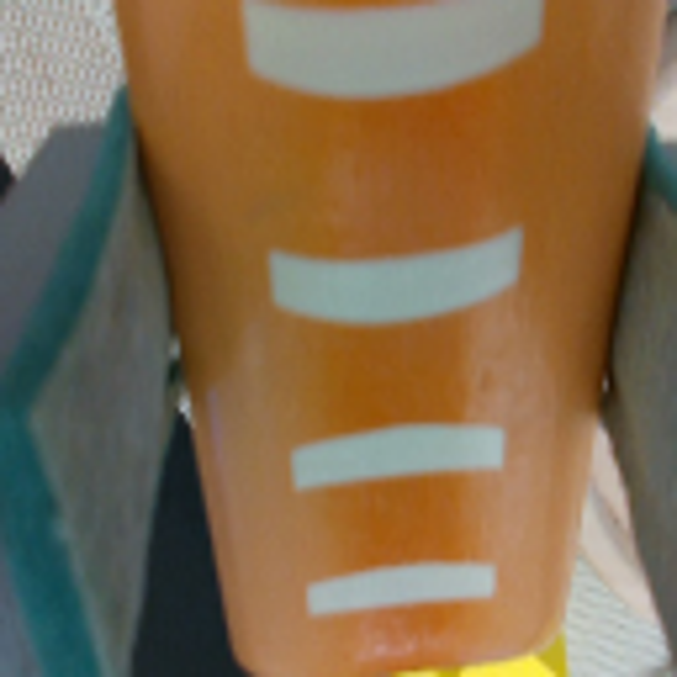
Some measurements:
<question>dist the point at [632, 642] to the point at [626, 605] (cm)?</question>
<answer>2.2cm</answer>
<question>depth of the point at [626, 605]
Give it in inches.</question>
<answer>10.6in</answer>
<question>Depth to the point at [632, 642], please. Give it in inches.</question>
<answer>11.1in</answer>
